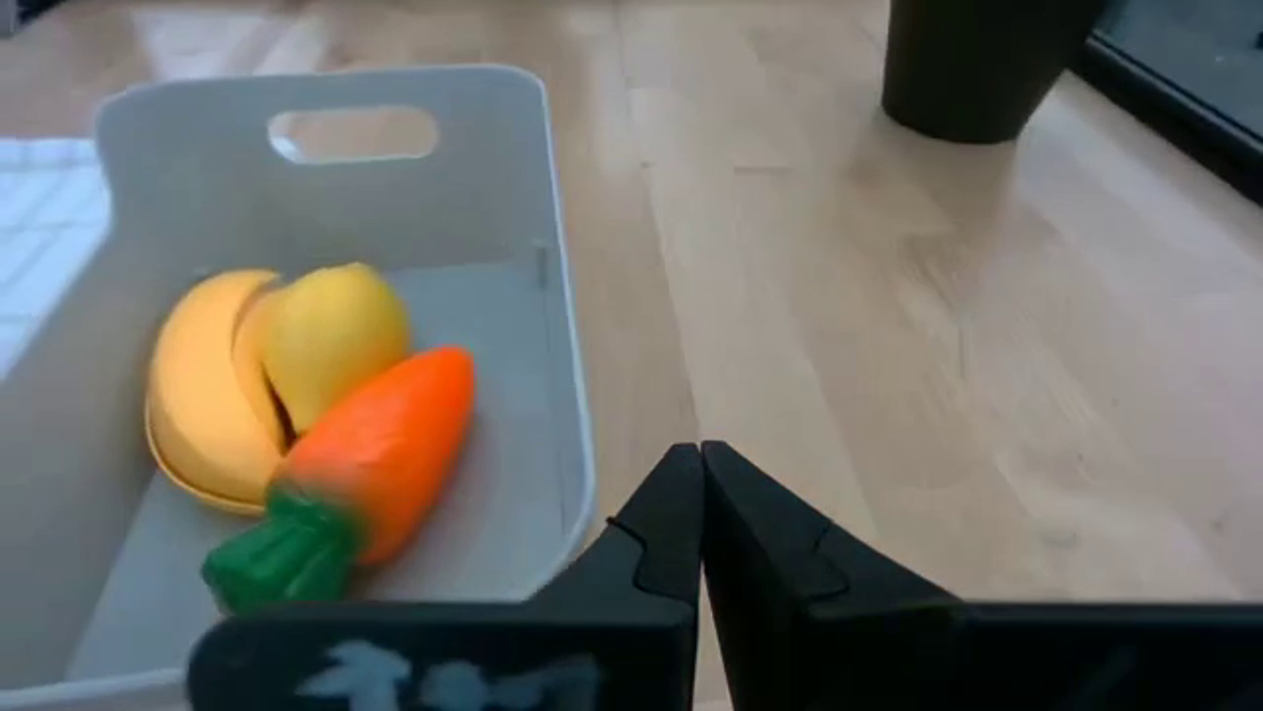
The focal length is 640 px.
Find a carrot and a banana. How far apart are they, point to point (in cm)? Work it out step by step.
Carrot: pixel (366, 467), depth ≈ 16.7 cm
Banana: pixel (212, 421), depth ≈ 18.2 cm
Offset across the image ≈ 5.2 cm
Depth offset = 18.2 − 16.7 = 1.5 cm
Distance = √(offset across the image² + depth offset²) = √(5.2² + 1.5²) = 5.4 cm
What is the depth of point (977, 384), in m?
0.24
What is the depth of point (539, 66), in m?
0.43
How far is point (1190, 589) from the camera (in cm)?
18.6
